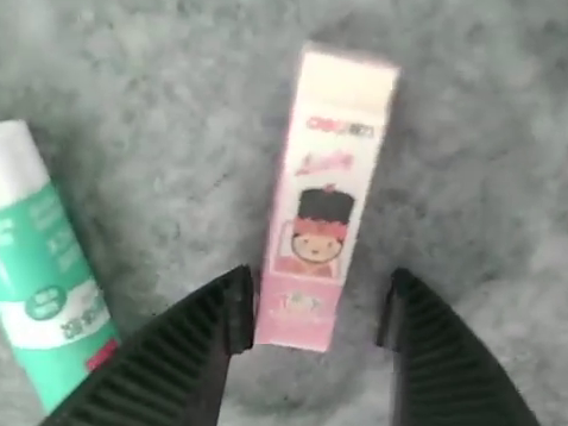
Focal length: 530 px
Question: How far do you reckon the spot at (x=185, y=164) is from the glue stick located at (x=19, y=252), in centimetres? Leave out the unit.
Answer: 3.6

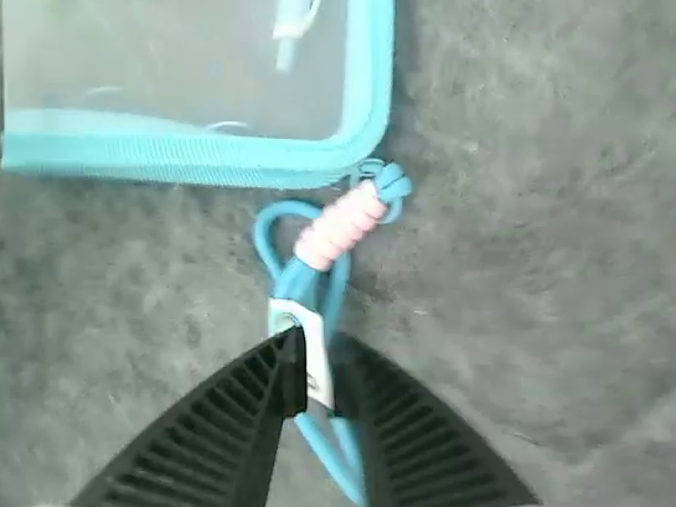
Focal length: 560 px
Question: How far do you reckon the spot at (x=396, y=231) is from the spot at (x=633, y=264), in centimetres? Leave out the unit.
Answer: 8.9

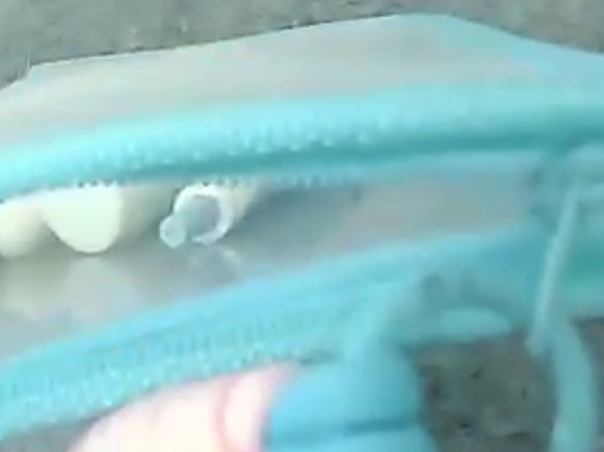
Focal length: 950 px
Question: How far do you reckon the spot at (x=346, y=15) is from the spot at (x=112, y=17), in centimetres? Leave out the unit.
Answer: 7.1

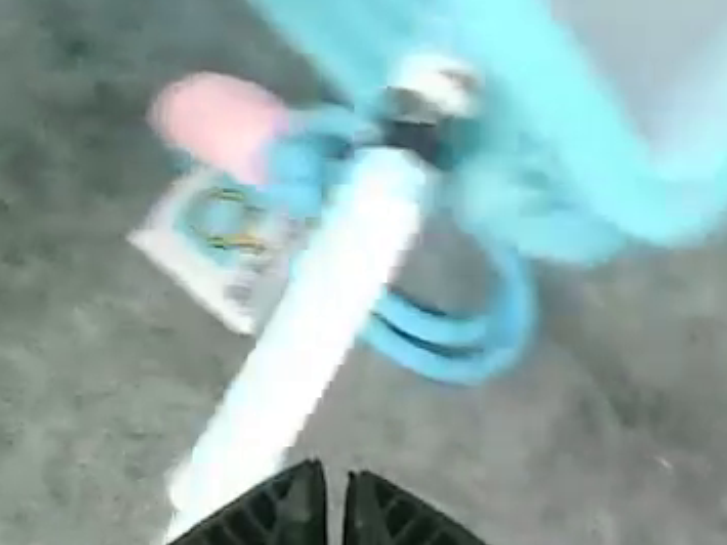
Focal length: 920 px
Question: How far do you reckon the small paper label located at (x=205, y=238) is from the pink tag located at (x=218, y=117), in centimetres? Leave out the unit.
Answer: 2.6

